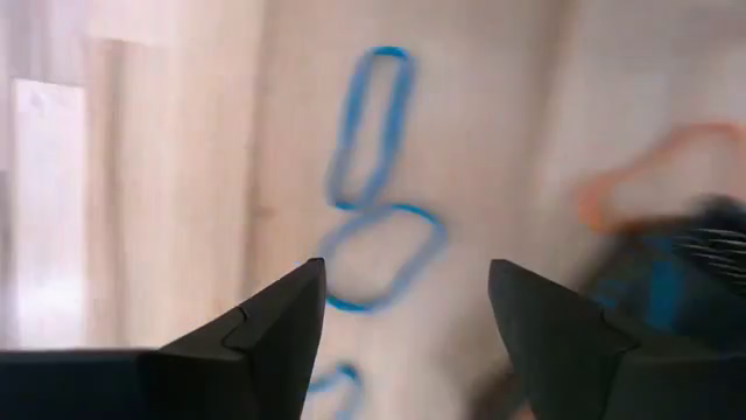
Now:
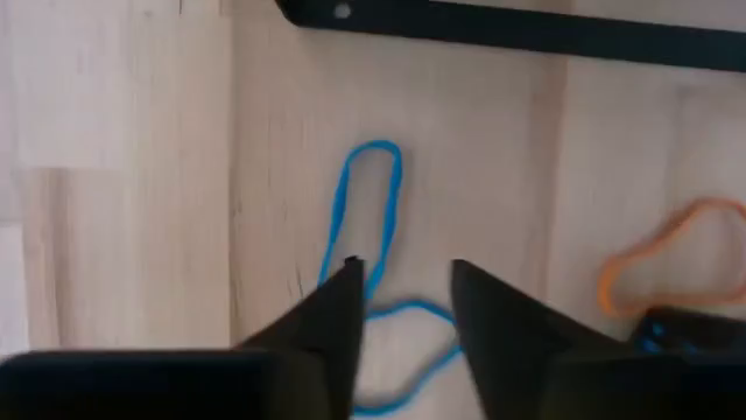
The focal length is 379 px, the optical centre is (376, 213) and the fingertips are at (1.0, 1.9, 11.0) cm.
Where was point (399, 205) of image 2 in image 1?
[403, 112]
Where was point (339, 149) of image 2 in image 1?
[356, 53]
